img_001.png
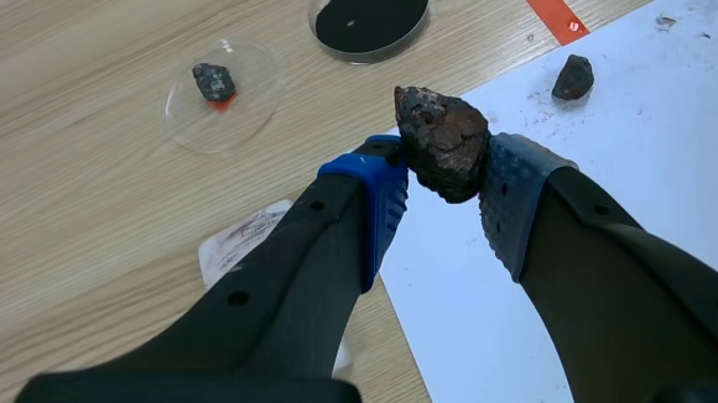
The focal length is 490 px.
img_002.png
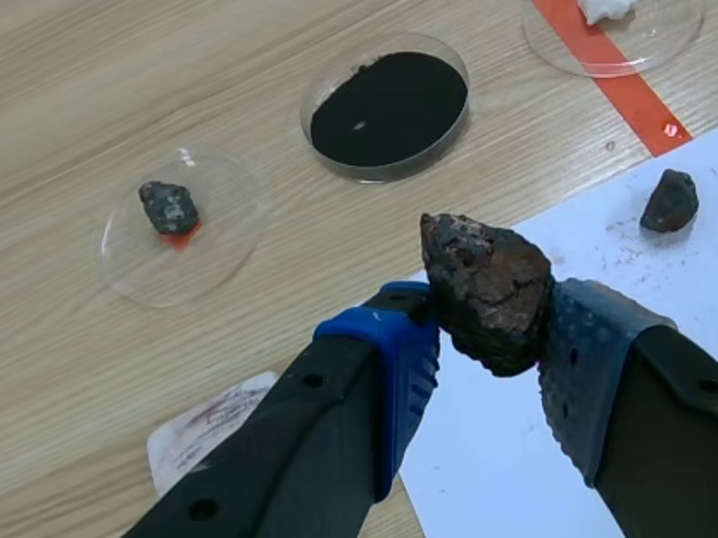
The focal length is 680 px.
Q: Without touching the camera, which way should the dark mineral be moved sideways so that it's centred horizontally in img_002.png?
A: right
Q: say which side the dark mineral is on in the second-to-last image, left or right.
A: left
